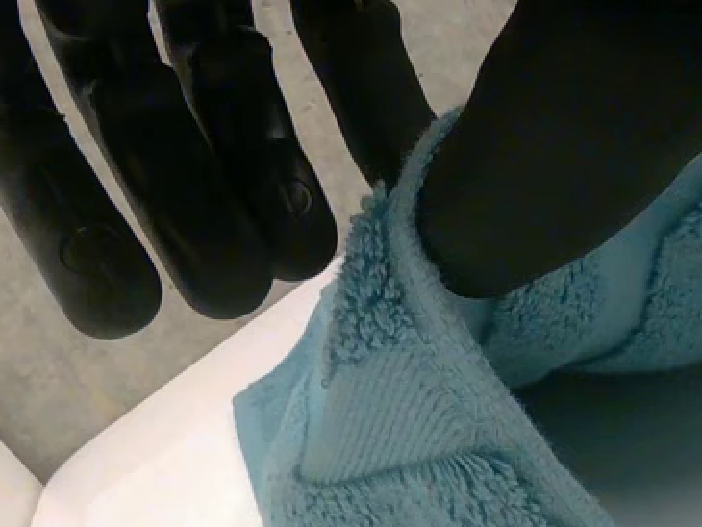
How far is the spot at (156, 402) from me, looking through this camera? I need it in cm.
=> 62.5 cm
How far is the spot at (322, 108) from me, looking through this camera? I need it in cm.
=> 66.3 cm
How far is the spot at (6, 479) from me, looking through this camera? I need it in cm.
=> 58.7 cm
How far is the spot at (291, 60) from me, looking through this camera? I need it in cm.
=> 64.9 cm
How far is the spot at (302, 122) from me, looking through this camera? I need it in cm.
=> 66.0 cm
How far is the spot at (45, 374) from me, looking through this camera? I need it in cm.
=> 64.2 cm
